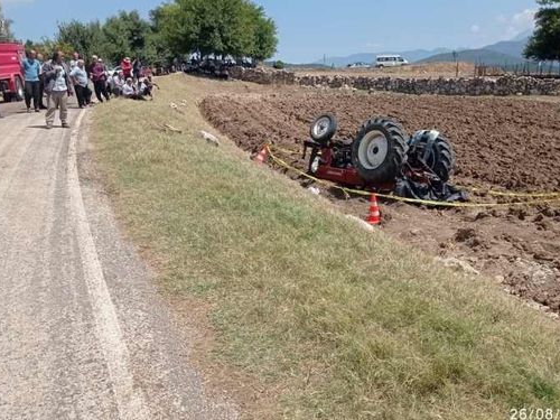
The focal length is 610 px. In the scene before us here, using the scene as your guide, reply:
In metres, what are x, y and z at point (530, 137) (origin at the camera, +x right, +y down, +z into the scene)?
(6.86, -2.00, 16.86)

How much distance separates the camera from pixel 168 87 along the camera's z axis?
28488mm

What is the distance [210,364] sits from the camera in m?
3.75

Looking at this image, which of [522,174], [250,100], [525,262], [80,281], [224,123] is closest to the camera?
[80,281]

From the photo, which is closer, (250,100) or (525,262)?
(525,262)

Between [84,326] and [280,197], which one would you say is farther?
[280,197]

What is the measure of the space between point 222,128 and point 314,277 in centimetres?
1539

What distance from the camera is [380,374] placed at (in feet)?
11.2

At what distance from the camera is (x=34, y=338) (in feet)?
13.4

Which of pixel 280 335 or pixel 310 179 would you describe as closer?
pixel 280 335

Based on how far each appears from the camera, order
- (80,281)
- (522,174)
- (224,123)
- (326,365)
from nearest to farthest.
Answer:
(326,365), (80,281), (522,174), (224,123)

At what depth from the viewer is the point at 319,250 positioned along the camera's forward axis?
555 cm

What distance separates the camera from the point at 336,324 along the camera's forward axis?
4024mm

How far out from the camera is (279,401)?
10.9 ft

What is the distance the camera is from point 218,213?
6.68 m

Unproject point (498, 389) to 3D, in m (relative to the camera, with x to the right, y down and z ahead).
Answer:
(1.18, 0.97, 3.31)

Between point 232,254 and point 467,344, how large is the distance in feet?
7.58

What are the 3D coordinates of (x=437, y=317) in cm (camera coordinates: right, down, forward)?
(105, 72, 407)

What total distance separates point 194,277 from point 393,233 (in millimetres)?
4297

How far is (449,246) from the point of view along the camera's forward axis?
8.04m

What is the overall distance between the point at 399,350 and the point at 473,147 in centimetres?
1257

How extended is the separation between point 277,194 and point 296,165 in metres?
6.10

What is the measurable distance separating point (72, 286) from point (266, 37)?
66.5 meters
